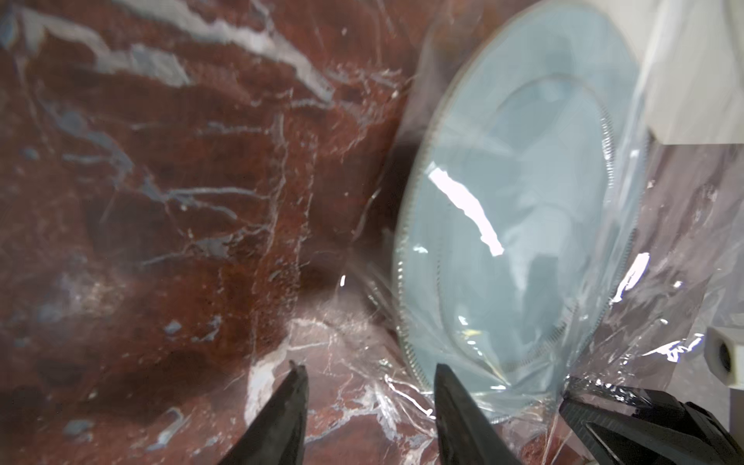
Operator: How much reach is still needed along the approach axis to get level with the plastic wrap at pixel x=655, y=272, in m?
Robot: 0.196
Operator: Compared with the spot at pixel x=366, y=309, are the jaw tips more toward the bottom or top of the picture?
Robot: bottom
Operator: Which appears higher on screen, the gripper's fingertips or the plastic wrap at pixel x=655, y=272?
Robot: the plastic wrap at pixel x=655, y=272
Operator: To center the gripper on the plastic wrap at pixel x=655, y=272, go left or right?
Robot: right
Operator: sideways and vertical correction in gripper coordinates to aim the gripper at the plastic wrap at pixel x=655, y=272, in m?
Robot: 0.343 to the right, then 0.095 down
